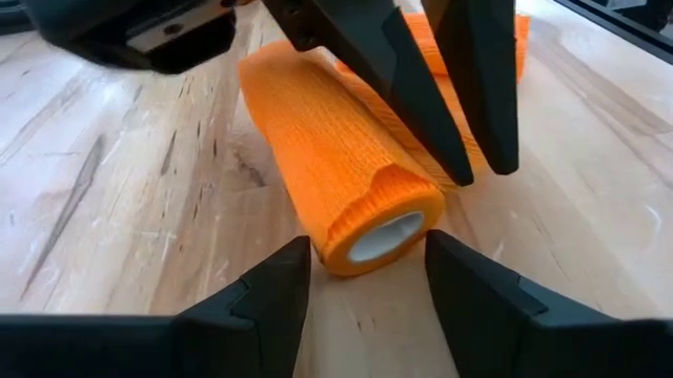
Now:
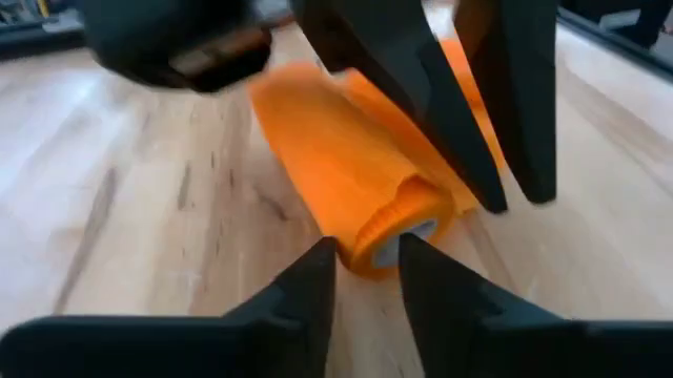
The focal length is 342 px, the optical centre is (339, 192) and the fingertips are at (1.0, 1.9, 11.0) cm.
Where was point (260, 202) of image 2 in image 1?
[240, 169]
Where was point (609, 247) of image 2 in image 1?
[579, 213]
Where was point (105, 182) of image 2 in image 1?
[94, 148]
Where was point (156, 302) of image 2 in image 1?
[132, 259]
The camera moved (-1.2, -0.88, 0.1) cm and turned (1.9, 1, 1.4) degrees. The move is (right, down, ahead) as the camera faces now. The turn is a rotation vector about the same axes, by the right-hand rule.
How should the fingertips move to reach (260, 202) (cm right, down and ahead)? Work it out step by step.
Same point in image 1: (240, 169)
Lens distortion: small
Corrected for the turn = (240, 169) rotated by (-1.9, -1, -1.4) degrees = (233, 183)
Disparity in x = 233 - 260 = -27 px
Pixels from centre = 233 - 339 = -106 px
Depth = (focal length × move right - pixels from centre × move ahead) / disparity = (342 × (-1.2) - (-106) × 0.1) / (-27) = (-410.4 - (-10.6)) / (-27) = -399.8 / (-27) = 14.8 cm
Right of the camera = (x - centre x) × depth / focal length = (260 - 339) × 14.8 / 342 = -3.4 cm
Down from the camera = (y - centre y) × depth / focal length = (202 - 192) × 14.8 / 342 = 0.4 cm
Offset = (right, down, depth) - fingertips = (-3.4, 0.4, 14.8) - (1.0, 1.9, 11.0) = (-4.4, -1.5, 3.8) cm
Would closing now pinch that exact spot? no
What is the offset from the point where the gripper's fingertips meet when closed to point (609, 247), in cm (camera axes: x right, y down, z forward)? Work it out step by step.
Same point in image 1: (579, 213)
Lens distortion: small
Corrected for the turn = (579, 213) rotated by (-1.9, -1, -1.4) degrees = (571, 218)
Disparity in x = 571 - 609 = -38 px
Pixels from centre = 571 - 339 = 232 px
Depth = (focal length × move right - pixels from centre × move ahead) / disparity = (342 × (-1.2) - 232 × 0.1) / (-38) = (-410.4 - 23.2) / (-38) = -433.6 / (-38) = 11.4 cm
Right of the camera = (x - centre x) × depth / focal length = (609 - 339) × 11.4 / 342 = 9.0 cm
Down from the camera = (y - centre y) × depth / focal length = (247 - 192) × 11.4 / 342 = 1.8 cm
Offset = (right, down, depth) - fingertips = (9.0, 1.8, 11.4) - (1.0, 1.9, 11.0) = (8.0, -0.1, 0.4) cm
Would closing now pinch that exact spot? no
